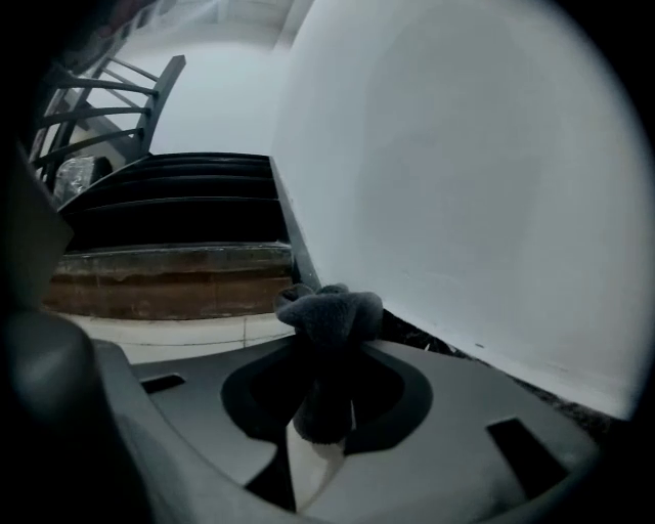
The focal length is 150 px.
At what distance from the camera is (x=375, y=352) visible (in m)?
0.075

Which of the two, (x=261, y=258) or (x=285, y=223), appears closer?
(x=261, y=258)

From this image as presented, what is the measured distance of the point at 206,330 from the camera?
242 mm

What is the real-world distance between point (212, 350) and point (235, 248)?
200 mm

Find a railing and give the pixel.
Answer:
[92,103]

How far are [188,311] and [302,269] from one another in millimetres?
260

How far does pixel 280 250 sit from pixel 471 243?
311 mm

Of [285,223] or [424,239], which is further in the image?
[285,223]

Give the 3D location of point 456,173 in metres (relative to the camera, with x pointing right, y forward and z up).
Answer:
(0.094, 0.084, 0.061)

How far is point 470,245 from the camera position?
8.3 cm

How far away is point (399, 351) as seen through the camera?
71 mm

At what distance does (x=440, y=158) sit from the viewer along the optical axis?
0.093m

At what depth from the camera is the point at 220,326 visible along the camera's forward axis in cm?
25.8

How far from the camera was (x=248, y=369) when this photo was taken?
0.055 meters

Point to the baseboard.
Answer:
(466, 354)

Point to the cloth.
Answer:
(331,311)

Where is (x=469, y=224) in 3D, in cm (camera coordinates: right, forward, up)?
(9.7, 8.3, 2.3)

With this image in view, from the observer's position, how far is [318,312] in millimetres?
83

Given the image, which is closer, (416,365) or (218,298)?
(416,365)
